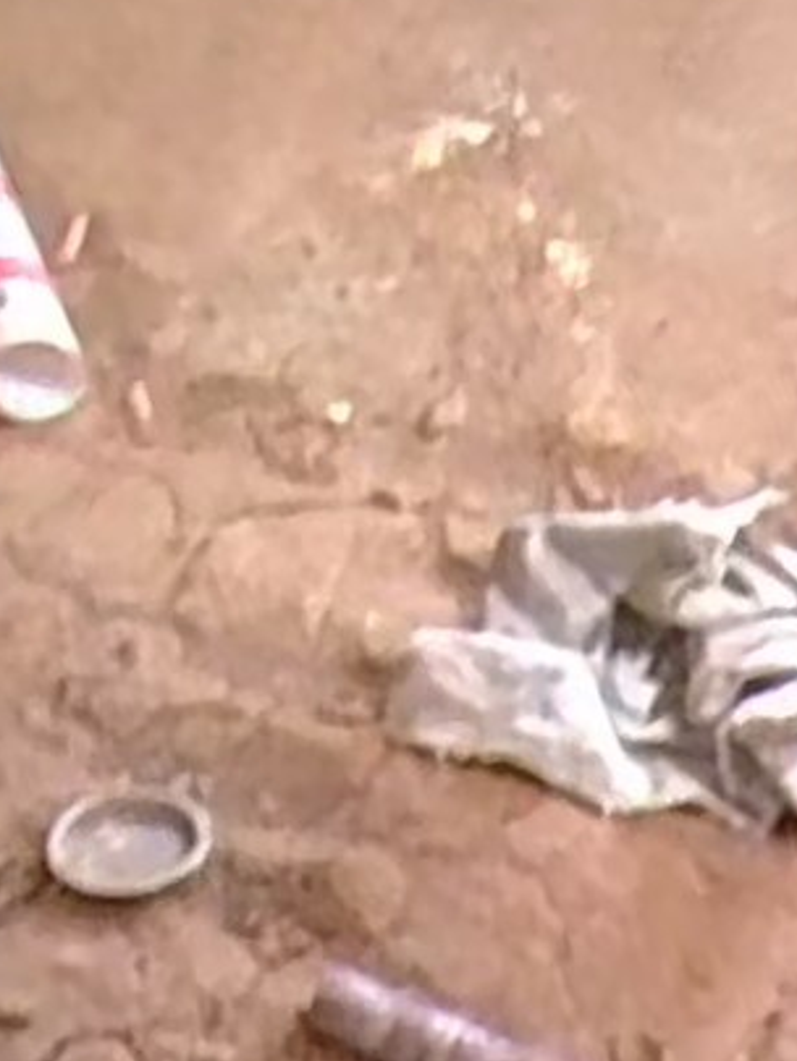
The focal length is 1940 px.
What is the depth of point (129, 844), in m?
0.703
